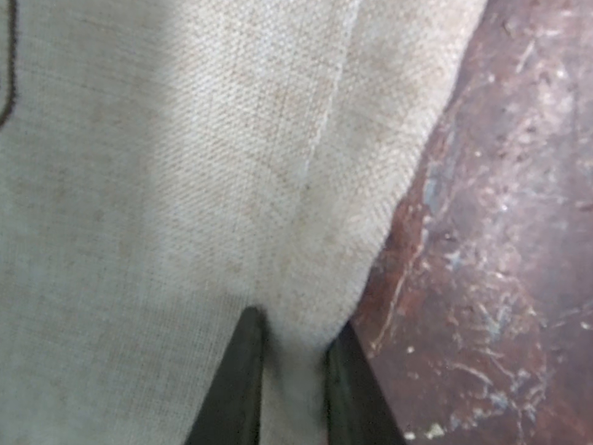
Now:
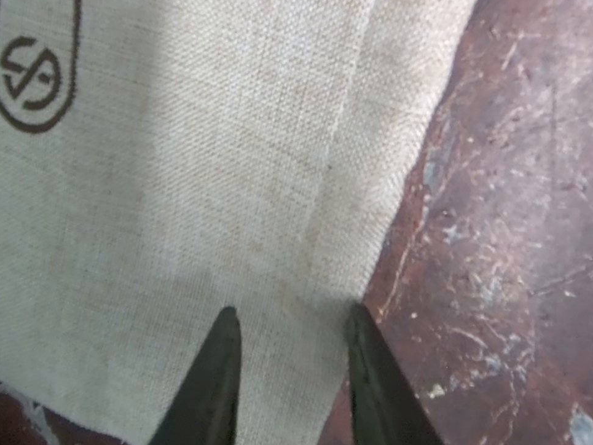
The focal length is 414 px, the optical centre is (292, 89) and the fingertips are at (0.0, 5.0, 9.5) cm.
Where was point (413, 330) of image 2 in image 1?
[410, 365]
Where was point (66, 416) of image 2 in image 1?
out of view
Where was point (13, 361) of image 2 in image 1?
out of view
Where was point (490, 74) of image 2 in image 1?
[503, 77]
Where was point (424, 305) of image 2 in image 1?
[423, 338]
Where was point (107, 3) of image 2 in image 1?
out of view
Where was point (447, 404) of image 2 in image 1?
out of view
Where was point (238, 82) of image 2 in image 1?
[207, 85]
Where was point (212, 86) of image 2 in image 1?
[177, 91]
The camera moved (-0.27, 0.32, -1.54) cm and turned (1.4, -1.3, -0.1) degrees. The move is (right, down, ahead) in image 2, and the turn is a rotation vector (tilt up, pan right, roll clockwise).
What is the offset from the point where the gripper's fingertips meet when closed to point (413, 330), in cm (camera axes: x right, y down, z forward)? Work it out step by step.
In image 1: (410, 365)
Lens distortion: small
Without the rotation = (410, 365) rotated by (-1.4, 1.3, 0.1) degrees = (422, 382)
Shift in y = 382 - 330 = 52 px
Pixels from centre = 382 - 89 = 293 px
Depth = (focal length × move down - pixels from centre × move ahead) / shift = (414 × 0.32 - 293 × (-1.54)) / 52 = (132.48 - (-451.22)) / 52 = 583.7 / 52 = 11.2 cm
Right of the camera ≈ 3.3 cm
Down from the camera ≈ 6.1 cm
From the fingertips = (right, down, depth) - fingertips = (3.3, 6.1, 11.2) - (0.0, 5.0, 9.5) = (3.3, 1.1, 1.7) cm
Is that point where the fingertips would close? maybe
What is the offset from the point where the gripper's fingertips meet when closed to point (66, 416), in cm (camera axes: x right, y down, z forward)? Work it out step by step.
In image 1: out of view, so can't triangulate
Depth ≈ 13.0 cm
Right of the camera ≈ -7.1 cm
Down from the camera ≈ 9.7 cm
From the fingertips = (right, down, depth) - fingertips = (-7.1, 9.7, 13.0) - (0.0, 5.0, 9.5) = (-7.1, 4.7, 3.5) cm
Is that point where the fingertips would close? no
